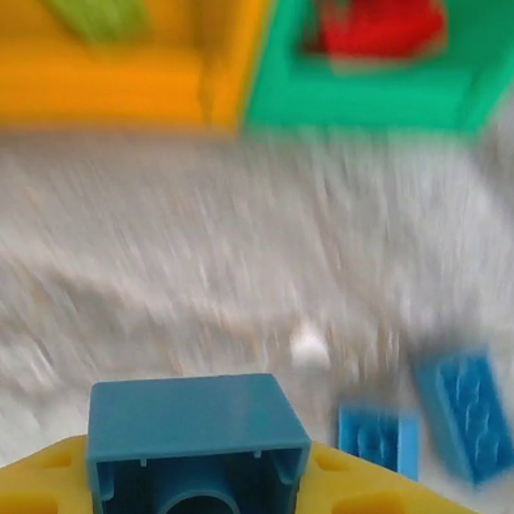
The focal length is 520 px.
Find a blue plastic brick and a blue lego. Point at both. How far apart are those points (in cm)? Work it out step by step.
Blue plastic brick: at (458, 387), depth ≈ 25.2 cm
Blue lego: at (202, 476), depth ≈ 7.3 cm
Offset across the image ≈ 13.5 cm
Depth offset = 25.2 - 7.3 = 17.9 cm
Total distance = √(offset across the image² + depth offset²) = √(13.5² + 17.9²) = 22.4 cm
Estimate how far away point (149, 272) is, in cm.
24.4
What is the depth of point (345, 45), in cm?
22.8
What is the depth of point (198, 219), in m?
0.25
